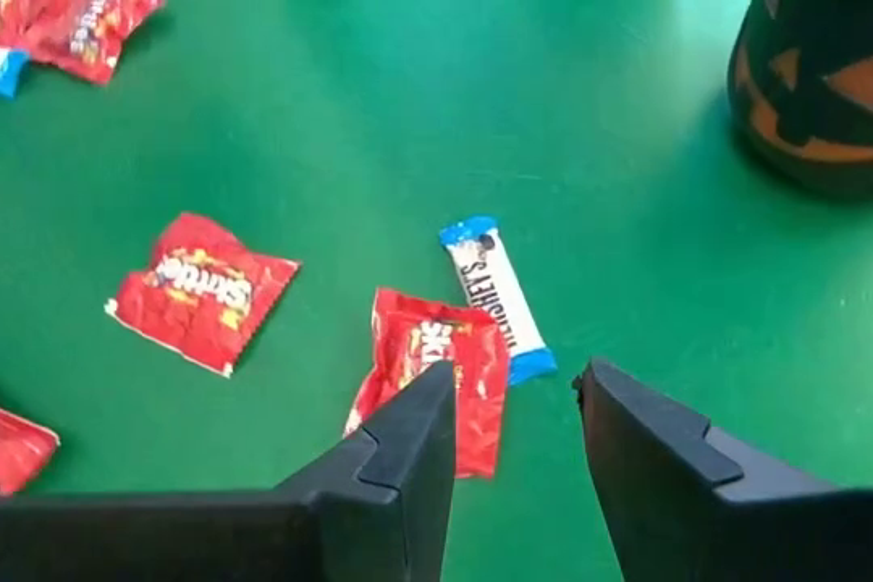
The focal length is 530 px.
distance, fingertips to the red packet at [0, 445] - 27.1 centimeters.
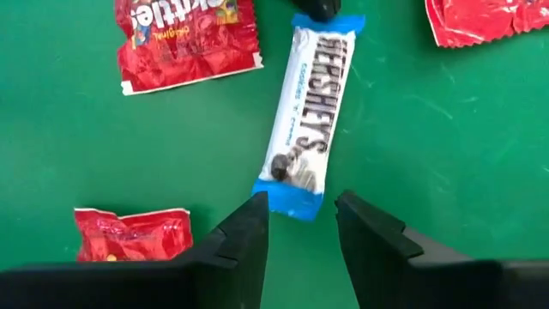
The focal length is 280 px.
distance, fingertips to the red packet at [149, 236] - 8.6 centimeters.
